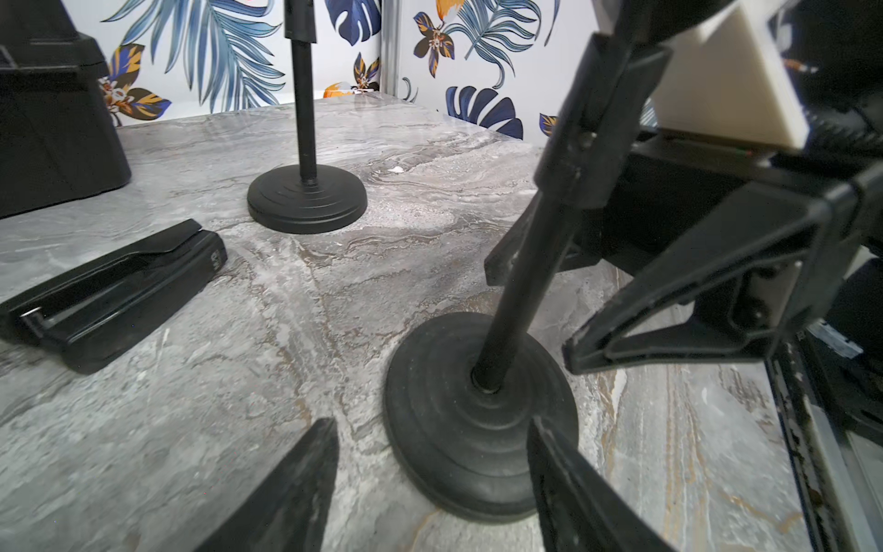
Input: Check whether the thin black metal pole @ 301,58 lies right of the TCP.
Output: no
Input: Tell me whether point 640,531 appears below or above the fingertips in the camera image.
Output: below
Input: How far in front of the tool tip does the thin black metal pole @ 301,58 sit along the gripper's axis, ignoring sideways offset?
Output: around 9.2in
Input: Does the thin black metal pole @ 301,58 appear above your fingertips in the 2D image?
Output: yes
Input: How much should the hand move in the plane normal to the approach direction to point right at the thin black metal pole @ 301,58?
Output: 4.3in to the left and 4.4in up
